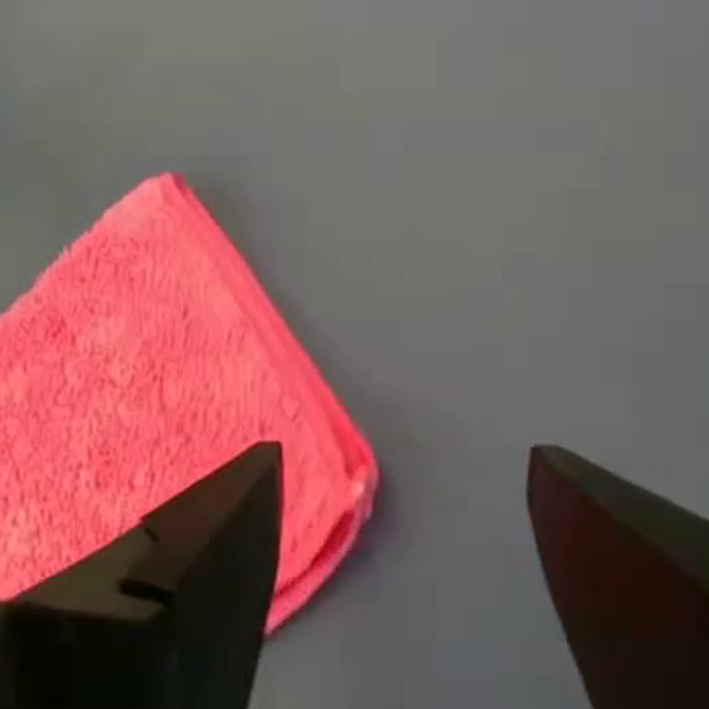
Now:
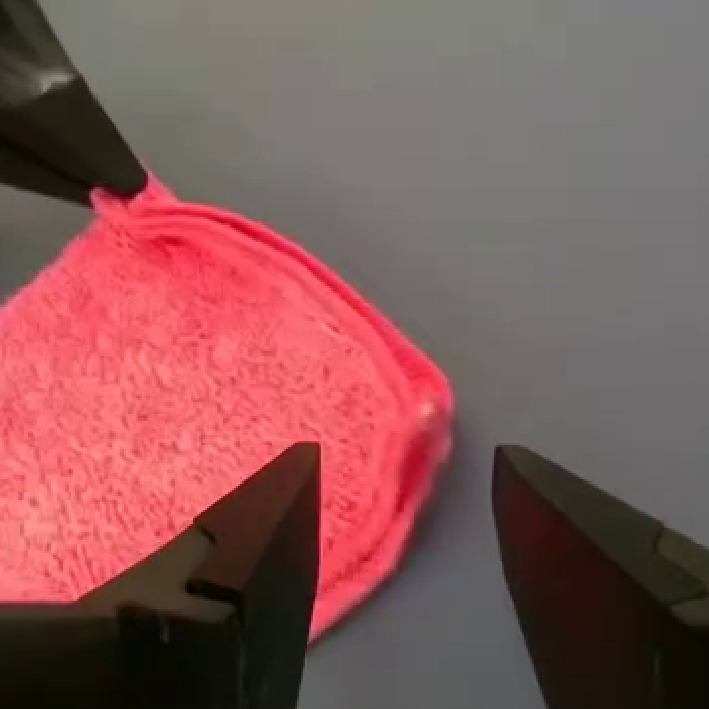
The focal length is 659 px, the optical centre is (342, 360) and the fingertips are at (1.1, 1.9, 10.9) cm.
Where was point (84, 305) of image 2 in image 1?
[56, 333]
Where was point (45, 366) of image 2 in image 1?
[22, 394]
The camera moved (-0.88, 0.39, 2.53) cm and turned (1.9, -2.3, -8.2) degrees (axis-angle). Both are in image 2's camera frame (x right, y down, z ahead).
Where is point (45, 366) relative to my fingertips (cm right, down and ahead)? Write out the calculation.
Match in image 1: (22, 394)
Lens distortion: small
Corrected for the turn = (22, 394) rotated by (-1.9, 2.3, 8.2) degrees = (51, 372)
Disparity in x = 51 - 45 = 6 px, too small to triangulate
Depth by eye: about 19.5 cm
Right of the camera = (x - centre x) * depth / focal length = (45 - 342) * 19.5 / 659 = -8.8 cm
Down from the camera = (y - centre y) * depth / focal length = (366 - 360) * 19.5 / 659 = 0.2 cm
Offset = (right, down, depth) - fingertips = (-8.8, 0.2, 19.5) - (1.1, 1.9, 10.9) = (-9.9, -1.7, 8.6) cm
Between the fingers? no
